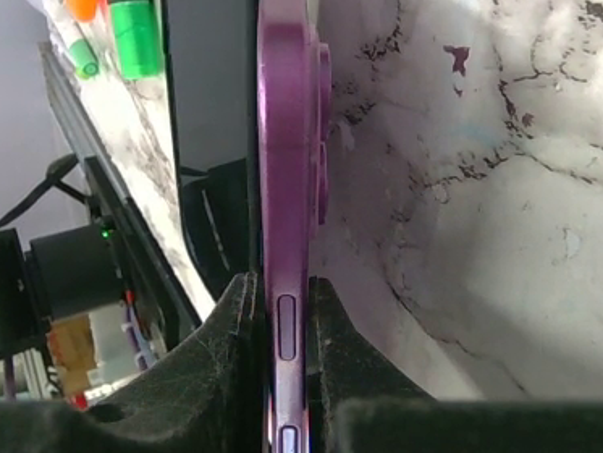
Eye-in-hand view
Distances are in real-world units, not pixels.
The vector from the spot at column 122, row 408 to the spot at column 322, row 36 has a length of 11 cm.
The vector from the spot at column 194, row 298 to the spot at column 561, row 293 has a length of 26 cm.
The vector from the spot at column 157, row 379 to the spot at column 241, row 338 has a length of 2 cm.
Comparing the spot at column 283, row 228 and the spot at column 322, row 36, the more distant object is the spot at column 322, row 36.
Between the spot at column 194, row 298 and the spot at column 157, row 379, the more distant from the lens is the spot at column 194, row 298.
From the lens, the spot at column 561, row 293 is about 11 cm away.
